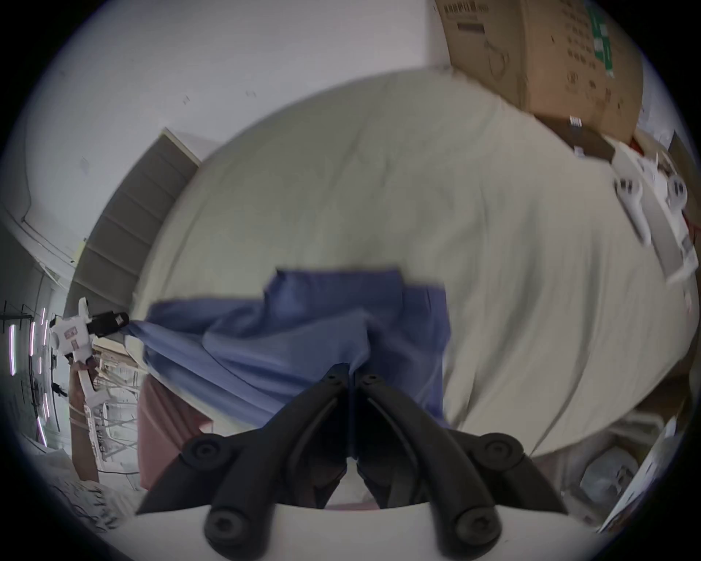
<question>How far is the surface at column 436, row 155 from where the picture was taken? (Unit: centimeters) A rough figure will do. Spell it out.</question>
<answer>twenty-seven centimetres</answer>
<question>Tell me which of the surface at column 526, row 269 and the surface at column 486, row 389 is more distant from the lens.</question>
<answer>the surface at column 526, row 269</answer>
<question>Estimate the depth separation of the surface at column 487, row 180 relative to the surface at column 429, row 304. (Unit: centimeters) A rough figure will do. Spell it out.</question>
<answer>three centimetres</answer>
